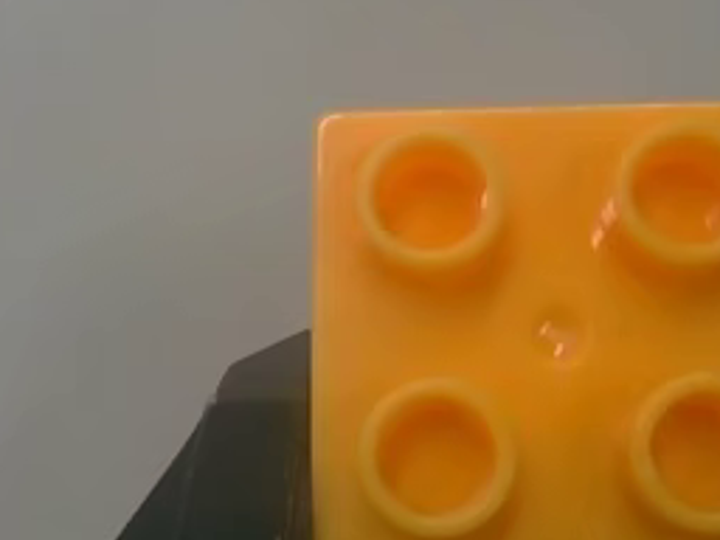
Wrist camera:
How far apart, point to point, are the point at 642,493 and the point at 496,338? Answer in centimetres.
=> ~1.4 cm.
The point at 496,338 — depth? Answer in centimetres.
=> ~7.5 cm.
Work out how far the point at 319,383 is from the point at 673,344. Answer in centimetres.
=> ~2.4 cm.
